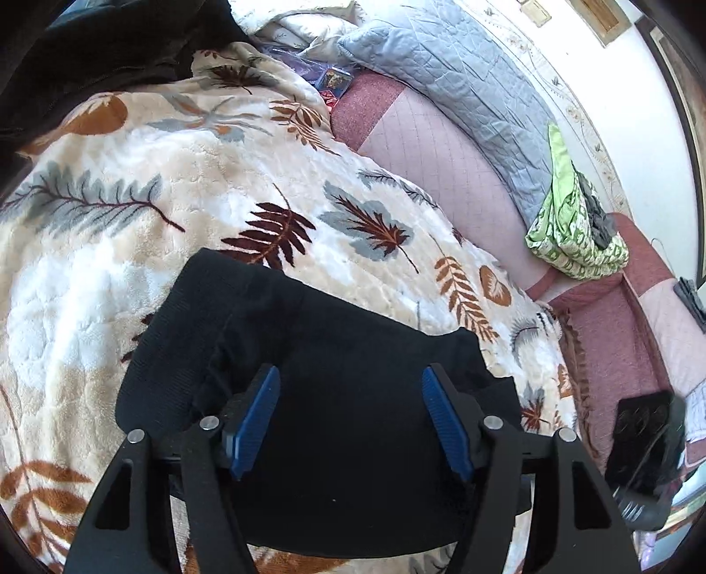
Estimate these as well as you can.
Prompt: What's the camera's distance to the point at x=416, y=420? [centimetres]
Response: 18.7 cm

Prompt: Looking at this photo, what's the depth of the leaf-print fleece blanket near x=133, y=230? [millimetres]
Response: 132 mm

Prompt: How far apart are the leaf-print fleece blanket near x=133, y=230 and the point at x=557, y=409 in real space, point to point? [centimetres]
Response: 73.7 cm

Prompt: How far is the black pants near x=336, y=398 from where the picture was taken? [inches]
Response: 6.3 in

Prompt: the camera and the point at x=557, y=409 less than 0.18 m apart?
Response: no

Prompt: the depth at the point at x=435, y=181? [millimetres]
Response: 525 mm

